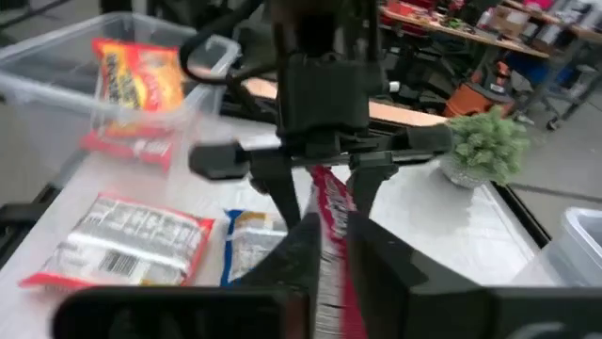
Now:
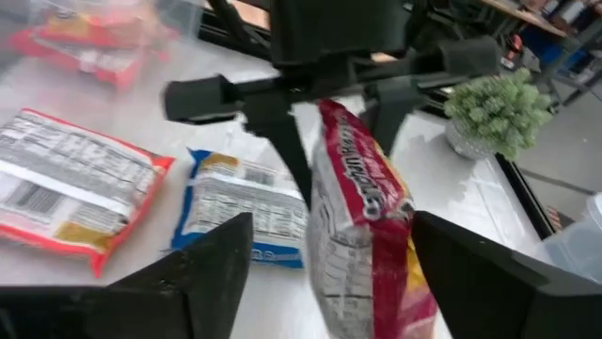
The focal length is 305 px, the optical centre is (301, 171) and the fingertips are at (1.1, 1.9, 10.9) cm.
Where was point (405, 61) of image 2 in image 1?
[383, 139]
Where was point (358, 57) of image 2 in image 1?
[343, 133]
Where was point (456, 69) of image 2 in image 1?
[421, 148]
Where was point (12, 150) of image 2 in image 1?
[98, 228]
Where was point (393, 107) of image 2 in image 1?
[371, 174]
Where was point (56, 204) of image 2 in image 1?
[134, 266]
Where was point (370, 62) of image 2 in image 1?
[353, 138]
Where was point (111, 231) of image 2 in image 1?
[175, 283]
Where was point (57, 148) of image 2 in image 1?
[128, 222]
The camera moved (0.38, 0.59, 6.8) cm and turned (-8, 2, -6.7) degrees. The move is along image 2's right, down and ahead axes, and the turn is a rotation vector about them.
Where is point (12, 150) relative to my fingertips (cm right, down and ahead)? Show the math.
In image 1: (98, 228)
Lens distortion: small
Corrected for the turn = (98, 228) rotated by (8, -2, 6.7) degrees = (82, 161)
Parallax in x = 82 − 12 = 70 px
Pixels from centre = 82 − 301 = -219 px
Depth = (focal length × move right − pixels from centre × move ahead) / parallax = (305 × 0.38 − (-219) × 6.8) / 70 = (115.9 − (-1489.2)) / 70 = 1605.1 / 70 = 22.9 cm
Right of the camera ≈ -22.0 cm
Down from the camera ≈ -1.6 cm
From the fingertips = (right, down, depth) − fingertips = (-22.0, -1.6, 22.9) − (1.1, 1.9, 10.9) = (-23.1, -3.5, 12.0) cm
Between the fingers? no
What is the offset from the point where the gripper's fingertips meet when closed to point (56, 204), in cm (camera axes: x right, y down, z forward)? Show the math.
In image 1: (134, 266)
Lens distortion: small
Corrected for the turn = (134, 266) rotated by (8, -2, 6.7) degrees = (117, 202)
Parallax in x = 117 − 56 = 61 px
Pixels from centre = 117 − 301 = -184 px
Depth = (focal length × move right − pixels from centre × move ahead) / parallax = (305 × 0.38 − (-184) × 6.8) / 61 = (115.9 − (-1251.2)) / 61 = 1367.1 / 61 = 22.4 cm
Right of the camera ≈ -18.2 cm
Down from the camera ≈ 2.5 cm
From the fingertips = (right, down, depth) − fingertips = (-18.2, 2.5, 22.4) − (1.1, 1.9, 10.9) = (-19.3, 0.6, 11.5) cm
Between the fingers? no
